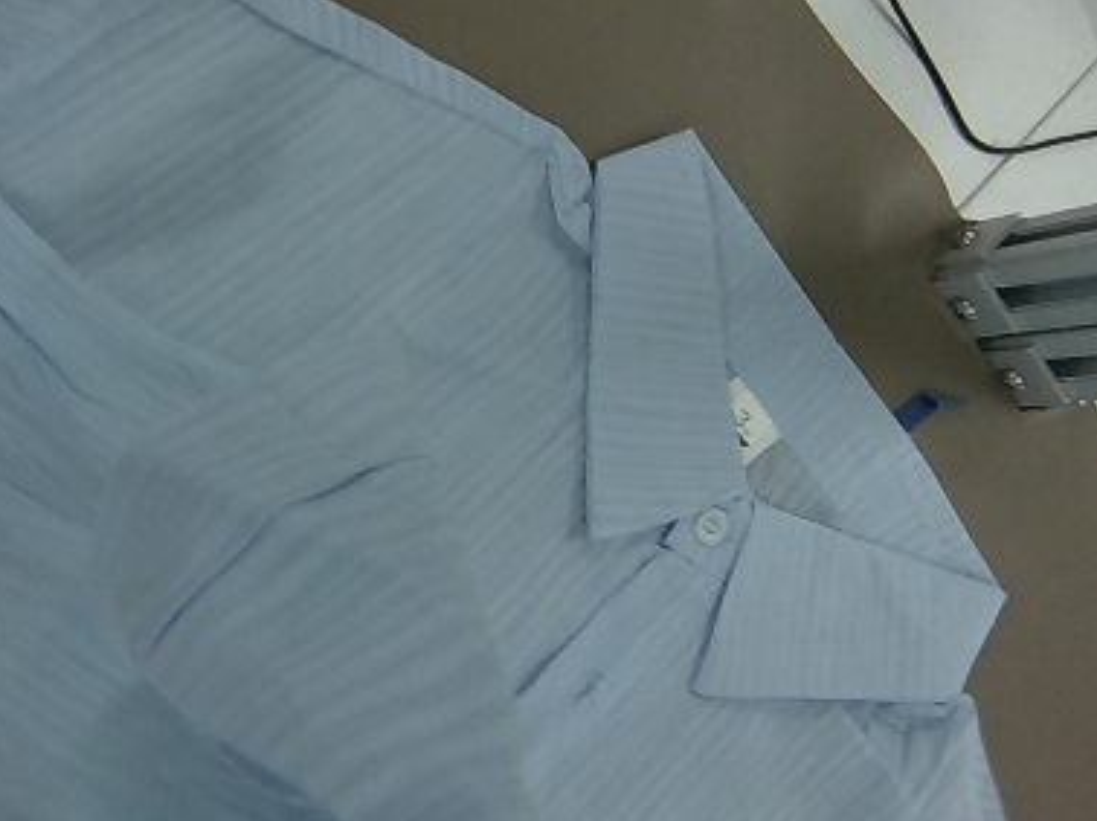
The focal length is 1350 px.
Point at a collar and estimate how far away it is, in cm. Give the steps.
Location: (863, 593)
Edge pixels: (592, 249), (893, 701)
Size in pixels = √((893 − 592)² + (701 − 249)²) = 543 px
True size ≈ 18.1 cm
Distance from the camera = focal length × true size / size in pixels = 1350 × 18.1 / 543 = 45.0 cm
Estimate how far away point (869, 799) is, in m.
0.444
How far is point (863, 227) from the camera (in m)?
0.477
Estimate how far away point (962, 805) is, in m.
0.461
